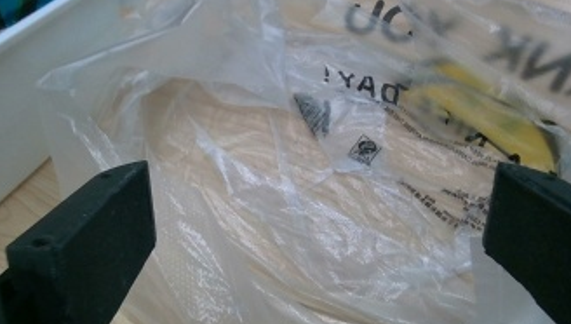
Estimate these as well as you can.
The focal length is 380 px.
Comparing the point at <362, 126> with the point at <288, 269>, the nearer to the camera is the point at <288, 269>.
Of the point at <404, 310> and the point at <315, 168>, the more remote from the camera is the point at <315, 168>.
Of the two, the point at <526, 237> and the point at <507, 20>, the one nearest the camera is the point at <526, 237>.
